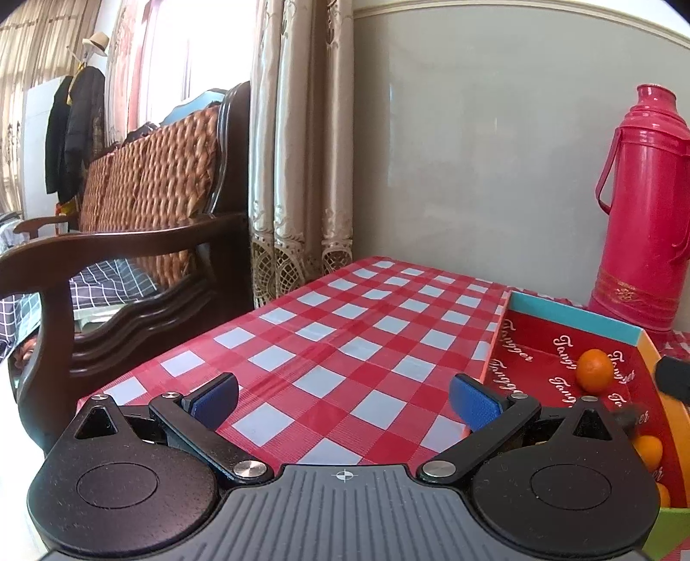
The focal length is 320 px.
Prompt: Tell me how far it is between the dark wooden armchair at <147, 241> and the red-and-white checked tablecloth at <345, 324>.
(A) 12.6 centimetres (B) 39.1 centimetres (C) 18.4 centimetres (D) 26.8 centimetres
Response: B

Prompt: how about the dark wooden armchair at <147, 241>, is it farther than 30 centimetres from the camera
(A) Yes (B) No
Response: A

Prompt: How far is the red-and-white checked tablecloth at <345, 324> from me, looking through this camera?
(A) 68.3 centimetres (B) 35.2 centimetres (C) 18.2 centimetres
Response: B

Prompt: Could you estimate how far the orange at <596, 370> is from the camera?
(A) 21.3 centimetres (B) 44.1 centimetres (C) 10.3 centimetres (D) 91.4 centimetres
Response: A

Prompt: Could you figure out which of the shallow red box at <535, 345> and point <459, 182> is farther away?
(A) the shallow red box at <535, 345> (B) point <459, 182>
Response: B

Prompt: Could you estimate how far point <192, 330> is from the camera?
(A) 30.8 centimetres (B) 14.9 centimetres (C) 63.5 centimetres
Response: C

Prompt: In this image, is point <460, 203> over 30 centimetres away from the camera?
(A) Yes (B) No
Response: A

